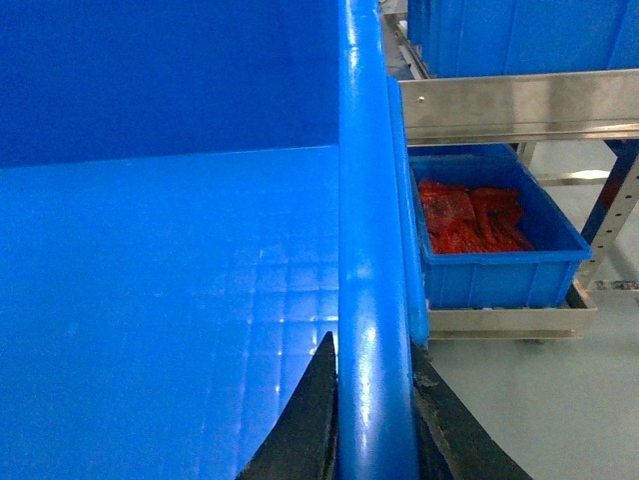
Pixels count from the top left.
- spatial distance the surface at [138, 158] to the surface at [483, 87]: 46 centimeters
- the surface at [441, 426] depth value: 7 centimeters
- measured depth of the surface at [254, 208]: 30 centimeters
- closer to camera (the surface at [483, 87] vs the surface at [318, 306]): the surface at [318, 306]
